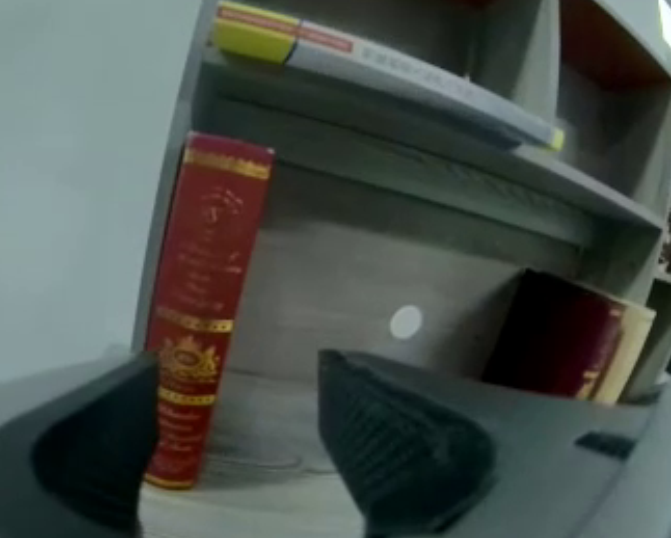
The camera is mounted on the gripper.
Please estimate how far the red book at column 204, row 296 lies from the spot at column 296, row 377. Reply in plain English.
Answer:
Straight line: 28.5 centimeters.
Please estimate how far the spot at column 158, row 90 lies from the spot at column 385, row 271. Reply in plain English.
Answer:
Straight line: 32.8 centimeters.
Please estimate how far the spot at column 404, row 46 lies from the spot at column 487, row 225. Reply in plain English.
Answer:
Straight line: 25.9 centimeters.
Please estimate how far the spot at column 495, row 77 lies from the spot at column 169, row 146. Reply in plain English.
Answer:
Straight line: 35.2 centimeters.
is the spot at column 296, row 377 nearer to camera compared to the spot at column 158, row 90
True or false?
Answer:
false
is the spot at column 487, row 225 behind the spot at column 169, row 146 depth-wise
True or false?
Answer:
true
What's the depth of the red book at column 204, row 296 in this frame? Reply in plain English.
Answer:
Roughly 17.2 centimeters.
